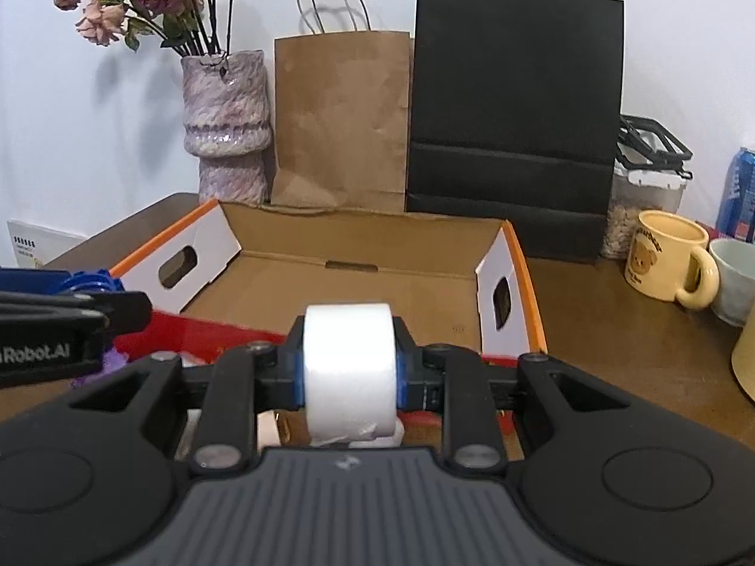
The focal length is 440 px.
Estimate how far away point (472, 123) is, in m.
0.50
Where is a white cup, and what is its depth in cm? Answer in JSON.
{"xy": [726, 250], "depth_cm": 39.1}
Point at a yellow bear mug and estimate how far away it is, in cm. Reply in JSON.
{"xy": [669, 264], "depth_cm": 39.5}
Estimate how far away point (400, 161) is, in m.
0.58
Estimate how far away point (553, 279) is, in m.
0.47
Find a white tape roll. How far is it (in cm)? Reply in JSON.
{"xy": [349, 371], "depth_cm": 10.0}
